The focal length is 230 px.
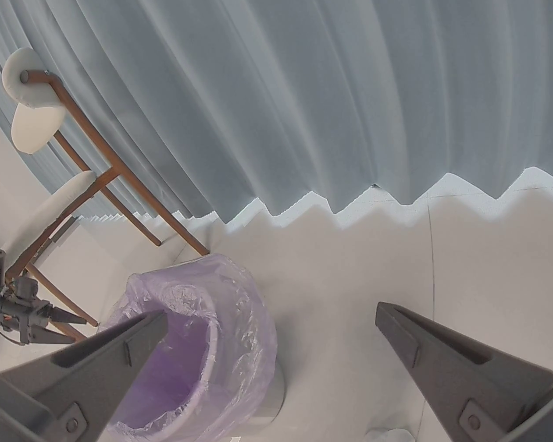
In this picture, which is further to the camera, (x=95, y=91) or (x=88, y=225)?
(x=88, y=225)

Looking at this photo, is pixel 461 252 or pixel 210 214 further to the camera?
pixel 210 214

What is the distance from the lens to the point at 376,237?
488mm

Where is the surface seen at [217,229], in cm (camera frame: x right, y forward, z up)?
(-21.3, 80.6, -3.3)

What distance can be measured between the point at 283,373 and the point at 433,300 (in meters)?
0.296

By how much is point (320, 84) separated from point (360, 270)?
37.8cm

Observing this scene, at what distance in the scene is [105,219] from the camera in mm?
1571

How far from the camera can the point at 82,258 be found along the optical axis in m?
1.262

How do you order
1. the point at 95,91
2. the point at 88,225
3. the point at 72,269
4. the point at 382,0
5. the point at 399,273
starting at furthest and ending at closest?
the point at 88,225 → the point at 72,269 → the point at 95,91 → the point at 399,273 → the point at 382,0

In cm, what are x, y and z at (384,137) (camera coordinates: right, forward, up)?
(22.0, 41.6, 16.5)

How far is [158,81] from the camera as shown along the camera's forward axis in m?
0.495

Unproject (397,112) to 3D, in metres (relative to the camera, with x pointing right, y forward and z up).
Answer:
(0.211, 0.337, 0.184)

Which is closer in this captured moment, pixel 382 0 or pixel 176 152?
pixel 382 0

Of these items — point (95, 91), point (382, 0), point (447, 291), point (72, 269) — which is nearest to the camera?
point (382, 0)

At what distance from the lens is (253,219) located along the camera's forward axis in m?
0.758

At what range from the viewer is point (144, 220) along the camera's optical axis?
114.2 centimetres

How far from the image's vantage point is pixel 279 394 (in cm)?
35.2

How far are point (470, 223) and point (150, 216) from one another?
128.6 cm

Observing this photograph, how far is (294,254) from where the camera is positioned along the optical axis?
57.0 centimetres

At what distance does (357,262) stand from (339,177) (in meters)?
0.191

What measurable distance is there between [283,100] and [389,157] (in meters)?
0.254

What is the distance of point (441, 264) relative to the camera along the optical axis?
1.224ft

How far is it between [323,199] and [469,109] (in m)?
0.430
